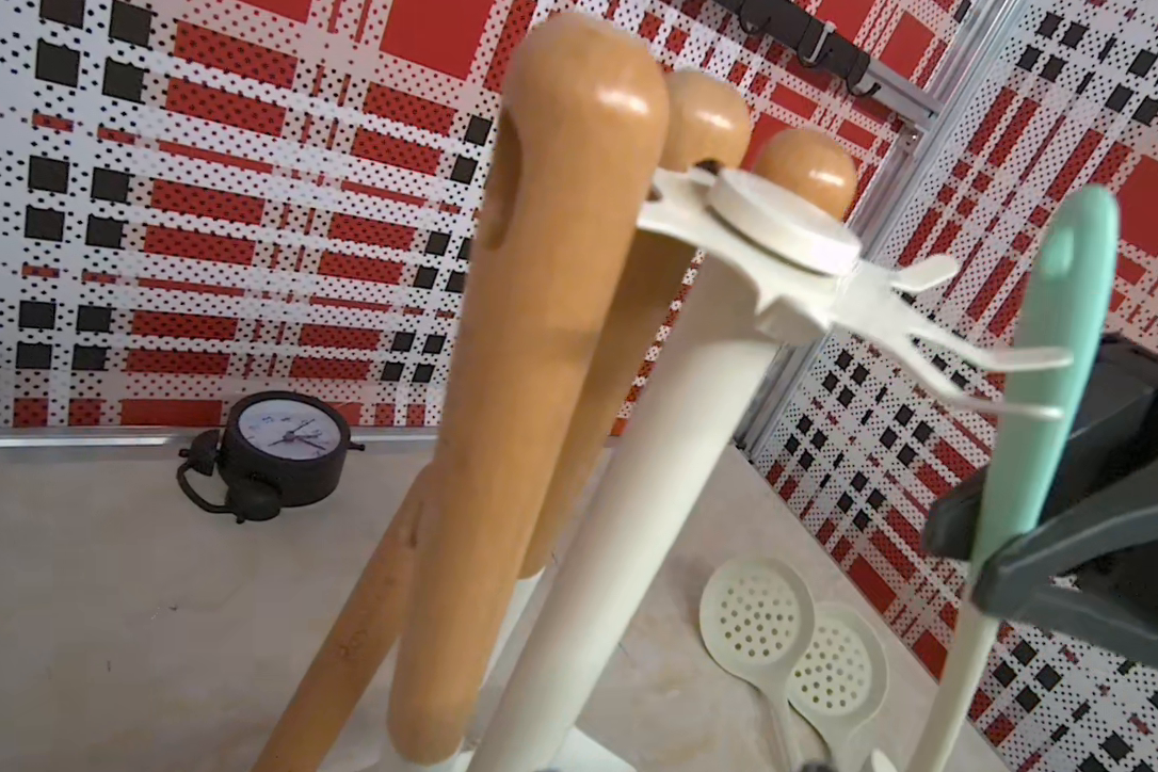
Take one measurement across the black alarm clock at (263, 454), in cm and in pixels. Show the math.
Physical size ~ 8.4 cm
Opposite edges: (228, 413), (305, 504)
Size in the image = sqrt((305 - 228)**2 + (504 - 413)**2) = 119 px
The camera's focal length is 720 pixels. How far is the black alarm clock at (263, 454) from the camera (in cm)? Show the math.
Depth = focal length * physical size / size in the image = 720 * 8.4 / 119 = 50.8 cm
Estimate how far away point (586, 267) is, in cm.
9.1
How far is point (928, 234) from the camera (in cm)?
86.2
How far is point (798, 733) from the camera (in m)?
0.604
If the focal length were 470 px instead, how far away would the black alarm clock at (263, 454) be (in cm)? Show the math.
Depth = focal length * physical size / size in the image = 470 * 8.4 / 119 = 33.2 cm
